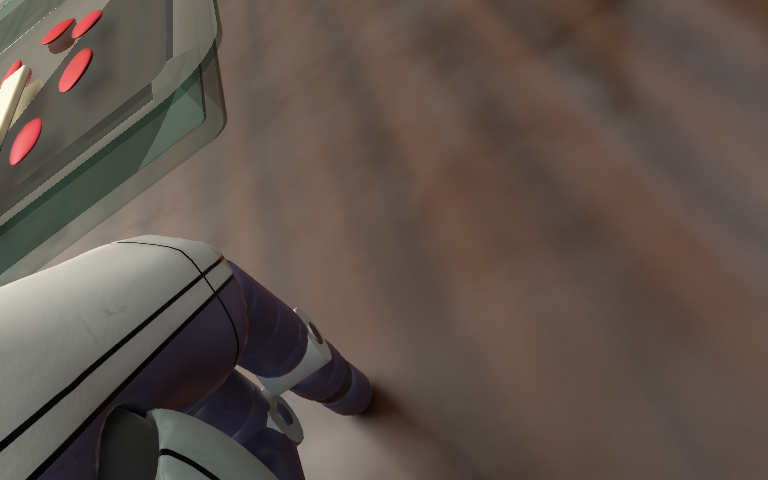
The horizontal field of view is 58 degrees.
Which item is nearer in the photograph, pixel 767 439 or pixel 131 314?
pixel 131 314

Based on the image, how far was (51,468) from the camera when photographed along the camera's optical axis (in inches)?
2.55

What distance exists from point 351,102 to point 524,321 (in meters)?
0.164

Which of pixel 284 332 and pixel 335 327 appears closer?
pixel 284 332

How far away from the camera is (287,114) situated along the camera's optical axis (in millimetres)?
347

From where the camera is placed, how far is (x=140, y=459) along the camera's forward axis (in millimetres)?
77

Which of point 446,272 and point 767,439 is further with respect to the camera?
point 446,272

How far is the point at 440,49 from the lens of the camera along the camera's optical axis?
30.5 centimetres

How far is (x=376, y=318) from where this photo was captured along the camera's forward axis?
223 millimetres

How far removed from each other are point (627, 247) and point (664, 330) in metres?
0.029

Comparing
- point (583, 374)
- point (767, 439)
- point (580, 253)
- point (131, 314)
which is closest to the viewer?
point (131, 314)

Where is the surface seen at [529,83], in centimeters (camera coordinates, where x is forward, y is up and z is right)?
(25.5, 5.8, 5.4)

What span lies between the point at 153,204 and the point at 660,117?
0.858ft

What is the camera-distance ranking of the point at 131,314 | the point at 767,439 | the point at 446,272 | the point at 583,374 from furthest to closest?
the point at 446,272
the point at 583,374
the point at 767,439
the point at 131,314

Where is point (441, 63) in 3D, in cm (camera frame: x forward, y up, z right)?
(29.7, 7.6, 2.5)

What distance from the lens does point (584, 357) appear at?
0.572 ft

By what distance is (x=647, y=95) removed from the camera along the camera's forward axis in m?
0.219

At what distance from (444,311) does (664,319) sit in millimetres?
65

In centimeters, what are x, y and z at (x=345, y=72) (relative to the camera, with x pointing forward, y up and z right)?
(34.1, 8.3, -1.9)

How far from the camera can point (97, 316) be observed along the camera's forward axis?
0.086 metres

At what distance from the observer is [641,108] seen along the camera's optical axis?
217mm

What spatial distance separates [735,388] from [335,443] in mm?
108

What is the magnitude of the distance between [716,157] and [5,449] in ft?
0.605
